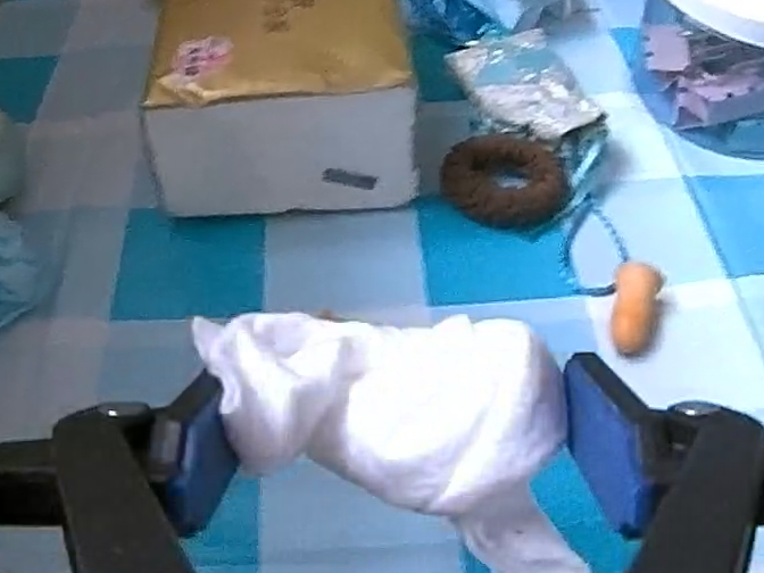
the tissue pack vs the white tissue seen at column 443, row 417, which is further away
[a] the white tissue
[b] the tissue pack
b
gripper aperture needed for the small round plush seen at column 507, row 181?
[a] 101 mm
[b] 23 mm
[c] 212 mm
[d] 48 mm
d
How far would I have to move to get from the small round plush seen at column 507, row 181 to the tissue pack seen at column 280, row 94 in a straight line?
[a] 100 mm
[b] 60 mm
a
Let me know the depth of the small round plush seen at column 507, row 181.
[a] 1213 mm
[b] 332 mm
[c] 174 mm
[d] 635 mm
b
